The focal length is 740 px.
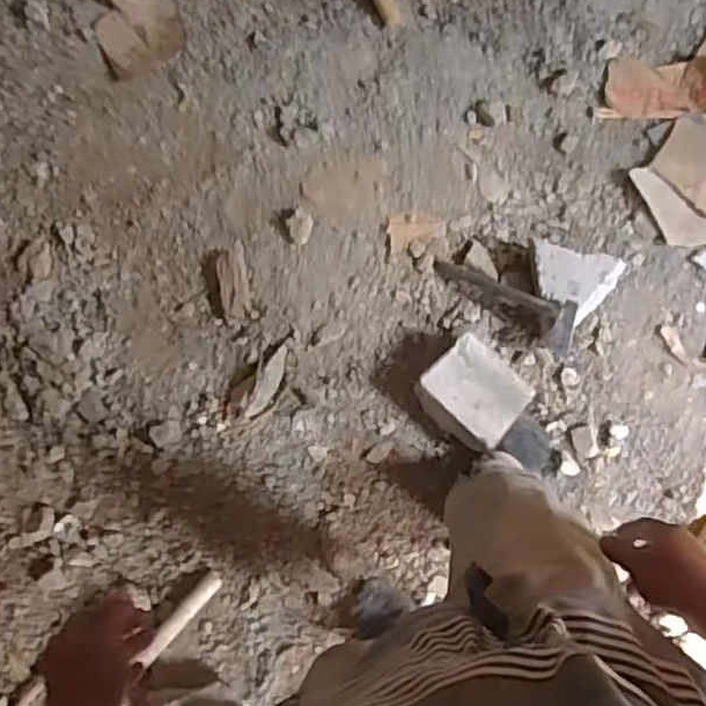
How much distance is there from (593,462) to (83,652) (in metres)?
0.90

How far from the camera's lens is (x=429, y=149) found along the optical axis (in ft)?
4.53

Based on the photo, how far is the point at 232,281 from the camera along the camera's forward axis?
137.6 centimetres

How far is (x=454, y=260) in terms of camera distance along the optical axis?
4.360 feet

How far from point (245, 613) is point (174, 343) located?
0.50 meters

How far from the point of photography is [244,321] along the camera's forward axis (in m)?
1.36

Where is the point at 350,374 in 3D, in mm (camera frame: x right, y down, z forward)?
(-3, 39, 1325)

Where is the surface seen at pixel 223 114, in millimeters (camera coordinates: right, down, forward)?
(-239, -448, 1444)

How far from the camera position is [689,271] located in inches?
50.05

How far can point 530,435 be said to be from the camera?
4.037 feet

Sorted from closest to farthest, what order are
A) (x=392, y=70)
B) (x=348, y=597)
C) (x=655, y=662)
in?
(x=655, y=662) → (x=348, y=597) → (x=392, y=70)

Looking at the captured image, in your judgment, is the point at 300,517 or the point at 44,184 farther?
the point at 44,184

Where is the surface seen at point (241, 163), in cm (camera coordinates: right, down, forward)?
(-20.4, -35.1, 142.2)

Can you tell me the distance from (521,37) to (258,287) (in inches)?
26.59

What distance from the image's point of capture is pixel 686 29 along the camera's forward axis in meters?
1.36

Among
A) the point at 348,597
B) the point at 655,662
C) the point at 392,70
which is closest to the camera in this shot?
the point at 655,662

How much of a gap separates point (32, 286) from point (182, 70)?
1.637 feet

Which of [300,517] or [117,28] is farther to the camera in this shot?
[117,28]

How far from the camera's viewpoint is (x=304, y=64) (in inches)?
56.30

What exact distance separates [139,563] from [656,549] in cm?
97.1

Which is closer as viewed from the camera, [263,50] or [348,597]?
[348,597]

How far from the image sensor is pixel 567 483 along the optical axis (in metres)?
1.24

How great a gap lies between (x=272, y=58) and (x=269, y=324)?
0.52 meters
